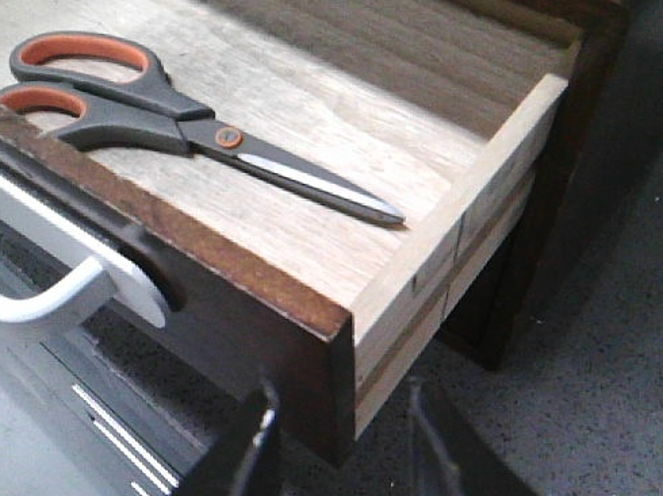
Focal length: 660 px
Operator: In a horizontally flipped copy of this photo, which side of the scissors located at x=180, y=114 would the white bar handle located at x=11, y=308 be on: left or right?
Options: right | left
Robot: right
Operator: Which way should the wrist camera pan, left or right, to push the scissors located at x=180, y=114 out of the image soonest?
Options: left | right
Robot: right
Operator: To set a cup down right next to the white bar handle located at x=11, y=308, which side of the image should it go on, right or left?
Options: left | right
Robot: left
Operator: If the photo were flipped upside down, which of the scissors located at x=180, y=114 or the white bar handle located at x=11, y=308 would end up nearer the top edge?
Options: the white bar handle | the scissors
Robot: the white bar handle
